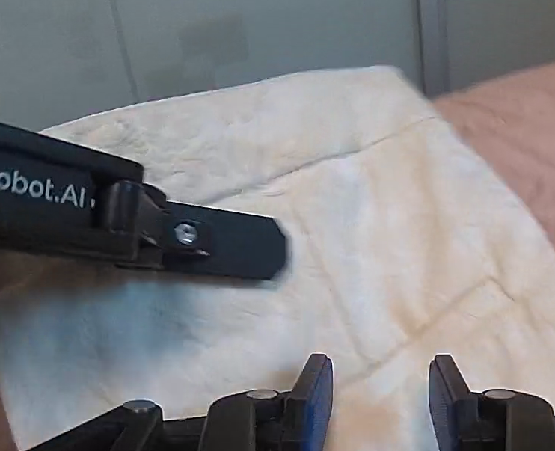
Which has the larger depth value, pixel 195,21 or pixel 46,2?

Pixel 195,21.

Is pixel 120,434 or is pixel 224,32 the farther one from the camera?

Pixel 224,32.

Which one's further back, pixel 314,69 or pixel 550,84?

Pixel 314,69.

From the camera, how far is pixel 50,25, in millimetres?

620mm.

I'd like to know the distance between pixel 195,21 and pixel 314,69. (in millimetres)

196mm.

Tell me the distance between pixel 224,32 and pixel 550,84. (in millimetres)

430mm.

